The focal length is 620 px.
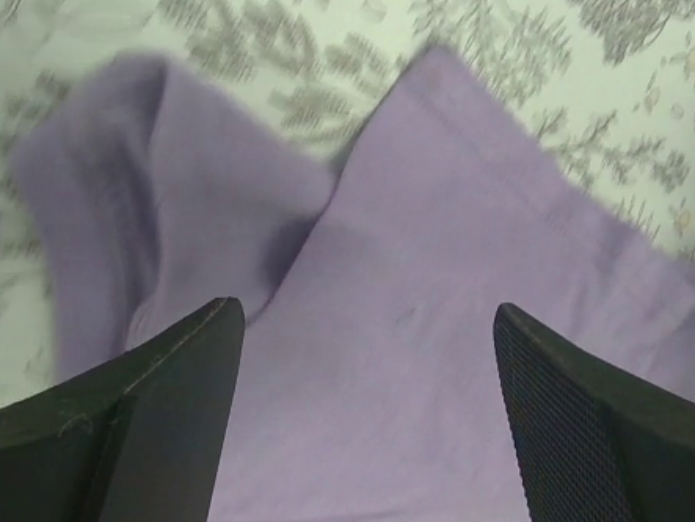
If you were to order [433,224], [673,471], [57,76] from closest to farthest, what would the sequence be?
1. [673,471]
2. [57,76]
3. [433,224]

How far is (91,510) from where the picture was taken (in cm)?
7.4

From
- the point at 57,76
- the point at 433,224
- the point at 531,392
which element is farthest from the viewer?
the point at 433,224

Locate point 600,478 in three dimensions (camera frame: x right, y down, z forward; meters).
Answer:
(0.033, 0.028, 0.079)

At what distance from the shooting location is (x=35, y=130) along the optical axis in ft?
0.526

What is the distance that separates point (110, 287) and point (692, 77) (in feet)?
0.783

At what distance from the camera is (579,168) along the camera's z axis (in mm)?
240

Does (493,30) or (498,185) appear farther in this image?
(498,185)

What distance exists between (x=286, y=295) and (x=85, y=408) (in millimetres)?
101

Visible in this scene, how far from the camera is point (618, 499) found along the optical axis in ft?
0.240

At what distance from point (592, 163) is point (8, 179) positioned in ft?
0.670

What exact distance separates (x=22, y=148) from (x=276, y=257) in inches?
2.90

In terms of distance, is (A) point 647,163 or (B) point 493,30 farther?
(A) point 647,163

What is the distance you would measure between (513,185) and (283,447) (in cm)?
12.7

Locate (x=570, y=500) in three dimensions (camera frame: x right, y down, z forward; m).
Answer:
(0.033, 0.036, 0.091)

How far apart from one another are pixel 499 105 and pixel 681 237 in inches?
4.95

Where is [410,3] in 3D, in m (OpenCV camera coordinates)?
(0.020, -0.081, 0.191)

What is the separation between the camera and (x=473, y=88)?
0.210 metres

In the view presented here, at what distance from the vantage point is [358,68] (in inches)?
7.55

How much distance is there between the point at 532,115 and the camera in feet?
0.732

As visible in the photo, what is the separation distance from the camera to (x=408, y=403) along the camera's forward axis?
0.779 ft

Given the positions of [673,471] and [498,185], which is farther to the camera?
[498,185]

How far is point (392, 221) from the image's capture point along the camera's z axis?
0.704 feet
